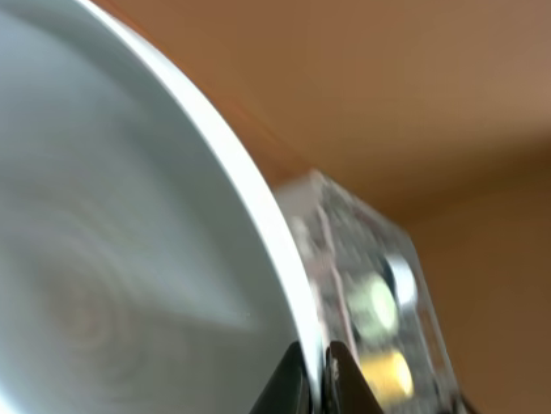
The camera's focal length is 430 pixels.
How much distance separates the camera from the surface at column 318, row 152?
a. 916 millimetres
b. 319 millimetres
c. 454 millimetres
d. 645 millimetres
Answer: a.
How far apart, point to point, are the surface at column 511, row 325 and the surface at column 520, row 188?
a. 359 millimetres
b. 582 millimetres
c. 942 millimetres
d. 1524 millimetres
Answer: a.
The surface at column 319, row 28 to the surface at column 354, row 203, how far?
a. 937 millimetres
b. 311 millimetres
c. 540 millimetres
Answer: b.
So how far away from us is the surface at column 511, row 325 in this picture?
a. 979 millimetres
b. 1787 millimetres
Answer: a.
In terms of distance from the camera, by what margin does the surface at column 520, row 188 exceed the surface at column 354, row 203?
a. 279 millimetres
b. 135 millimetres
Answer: a.
